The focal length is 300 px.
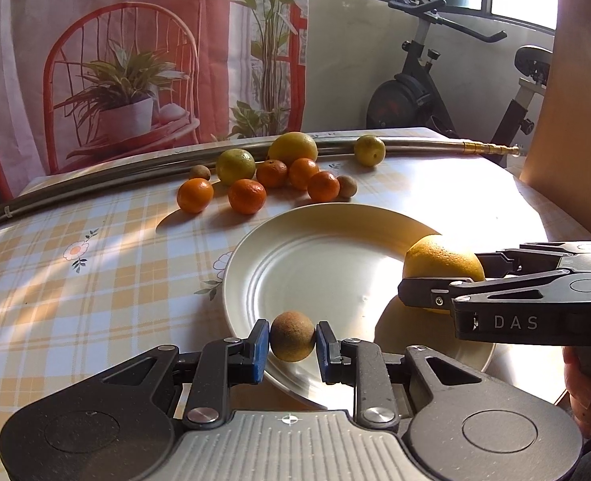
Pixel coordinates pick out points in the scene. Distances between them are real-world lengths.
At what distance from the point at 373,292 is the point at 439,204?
19.9cm

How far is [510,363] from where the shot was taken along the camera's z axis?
0.17 metres

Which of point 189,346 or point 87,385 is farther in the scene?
point 189,346

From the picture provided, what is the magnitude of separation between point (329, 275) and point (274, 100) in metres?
0.90

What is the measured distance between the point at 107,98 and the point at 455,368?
2.362ft

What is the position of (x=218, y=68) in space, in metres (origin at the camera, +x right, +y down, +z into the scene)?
(-0.213, -0.486, 0.724)

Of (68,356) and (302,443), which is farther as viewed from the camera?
(68,356)

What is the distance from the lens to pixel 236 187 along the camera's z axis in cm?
28.9

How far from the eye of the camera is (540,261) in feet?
0.50

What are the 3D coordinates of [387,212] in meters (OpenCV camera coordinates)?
(0.086, -0.027, 0.269)

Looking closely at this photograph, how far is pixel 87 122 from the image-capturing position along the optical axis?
49.2 centimetres

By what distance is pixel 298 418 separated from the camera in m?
0.06

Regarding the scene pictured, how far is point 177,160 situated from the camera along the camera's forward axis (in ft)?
1.20

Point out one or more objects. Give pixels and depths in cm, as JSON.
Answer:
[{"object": "checked tablecloth", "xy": [96, 274], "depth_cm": 22.4}, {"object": "long metal tube", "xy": [96, 177], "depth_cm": 32.9}, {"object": "cream plate", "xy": [312, 261], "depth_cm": 24.2}, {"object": "small brown fruit", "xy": [291, 336], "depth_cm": 13.4}]

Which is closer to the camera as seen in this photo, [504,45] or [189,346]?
[189,346]

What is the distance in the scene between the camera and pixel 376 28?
1275 millimetres

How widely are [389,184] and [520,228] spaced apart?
0.20m

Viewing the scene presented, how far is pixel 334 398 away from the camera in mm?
150
